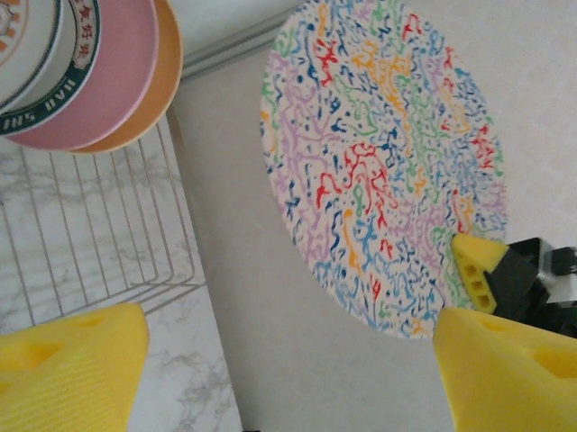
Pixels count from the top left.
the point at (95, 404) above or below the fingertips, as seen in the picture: Below
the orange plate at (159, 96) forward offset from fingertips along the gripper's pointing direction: 27.4 cm
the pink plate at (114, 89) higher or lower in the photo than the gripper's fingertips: Higher
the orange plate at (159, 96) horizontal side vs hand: Left
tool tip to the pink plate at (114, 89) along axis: 23.9 cm
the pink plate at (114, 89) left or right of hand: Left
